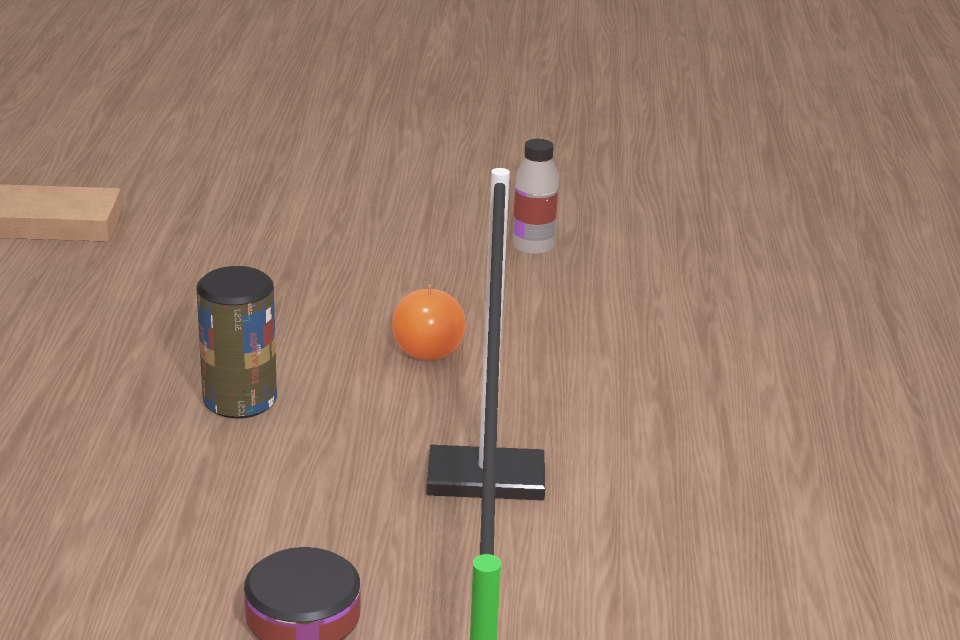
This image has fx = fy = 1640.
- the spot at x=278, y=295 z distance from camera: 1.65 m
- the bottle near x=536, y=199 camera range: 1.71 m
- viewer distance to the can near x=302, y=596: 1.19 m
